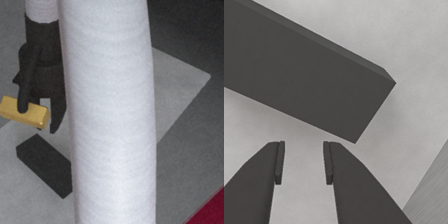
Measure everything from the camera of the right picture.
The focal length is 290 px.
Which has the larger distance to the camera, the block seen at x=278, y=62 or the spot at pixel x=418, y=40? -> the spot at pixel x=418, y=40
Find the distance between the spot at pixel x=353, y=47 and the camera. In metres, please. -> 0.185 meters
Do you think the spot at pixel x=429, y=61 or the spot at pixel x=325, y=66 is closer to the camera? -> the spot at pixel x=325, y=66
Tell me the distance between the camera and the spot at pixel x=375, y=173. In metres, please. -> 0.233 meters
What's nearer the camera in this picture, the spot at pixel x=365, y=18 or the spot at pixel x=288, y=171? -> the spot at pixel x=365, y=18
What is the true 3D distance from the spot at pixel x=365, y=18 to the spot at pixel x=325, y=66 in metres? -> 0.044 meters
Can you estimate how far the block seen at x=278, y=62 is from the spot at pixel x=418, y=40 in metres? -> 0.092 meters
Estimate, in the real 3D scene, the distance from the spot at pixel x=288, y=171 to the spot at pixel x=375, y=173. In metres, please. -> 0.069 meters
